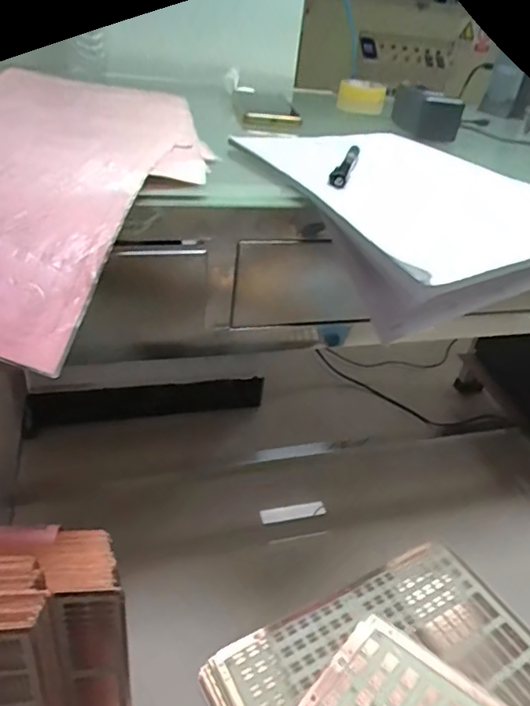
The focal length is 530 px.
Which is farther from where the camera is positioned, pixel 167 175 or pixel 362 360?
pixel 362 360

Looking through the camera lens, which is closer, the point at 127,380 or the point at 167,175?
the point at 167,175

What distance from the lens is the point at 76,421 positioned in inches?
47.79

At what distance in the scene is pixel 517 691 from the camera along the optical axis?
398 mm

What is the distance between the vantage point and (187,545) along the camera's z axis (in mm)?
1028

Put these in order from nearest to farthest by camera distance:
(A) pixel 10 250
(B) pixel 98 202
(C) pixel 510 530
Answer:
(A) pixel 10 250 → (B) pixel 98 202 → (C) pixel 510 530

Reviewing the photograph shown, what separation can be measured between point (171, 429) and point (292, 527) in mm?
417

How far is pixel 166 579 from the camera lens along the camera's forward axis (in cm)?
99.6

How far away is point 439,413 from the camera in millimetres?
1538

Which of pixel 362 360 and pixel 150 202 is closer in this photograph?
pixel 150 202

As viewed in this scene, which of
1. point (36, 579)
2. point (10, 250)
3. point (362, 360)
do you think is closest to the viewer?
point (10, 250)

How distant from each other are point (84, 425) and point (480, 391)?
42.35 inches

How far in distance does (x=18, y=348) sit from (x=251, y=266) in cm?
20.6

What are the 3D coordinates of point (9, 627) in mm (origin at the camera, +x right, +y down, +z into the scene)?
(-200, 215, 414)

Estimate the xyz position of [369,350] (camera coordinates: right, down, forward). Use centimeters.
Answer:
(27.8, -0.7, 139.7)

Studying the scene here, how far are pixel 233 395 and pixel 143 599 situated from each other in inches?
20.31

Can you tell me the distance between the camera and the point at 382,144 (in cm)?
61.0

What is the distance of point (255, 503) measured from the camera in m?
1.081

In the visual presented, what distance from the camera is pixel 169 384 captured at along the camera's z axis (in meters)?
1.253

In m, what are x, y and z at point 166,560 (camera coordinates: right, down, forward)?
(-0.188, 0.395, 1.007)

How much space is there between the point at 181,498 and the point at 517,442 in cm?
74.6

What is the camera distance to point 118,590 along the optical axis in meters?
0.507

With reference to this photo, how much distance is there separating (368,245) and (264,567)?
831 millimetres
